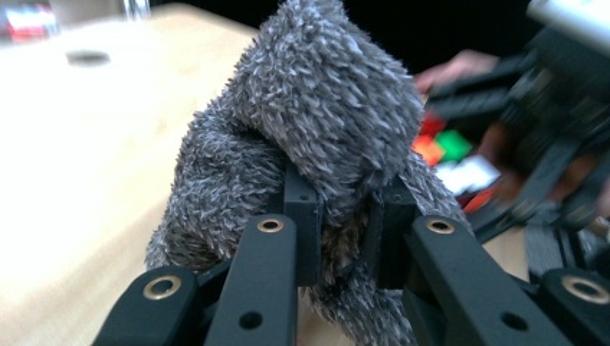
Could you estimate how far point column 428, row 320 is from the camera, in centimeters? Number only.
6.7

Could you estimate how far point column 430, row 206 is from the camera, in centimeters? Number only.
9.7

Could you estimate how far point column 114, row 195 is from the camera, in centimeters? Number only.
22.7

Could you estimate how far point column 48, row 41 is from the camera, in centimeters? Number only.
38.0

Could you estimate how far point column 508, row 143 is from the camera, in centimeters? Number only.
20.7

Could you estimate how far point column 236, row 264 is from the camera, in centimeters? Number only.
6.3

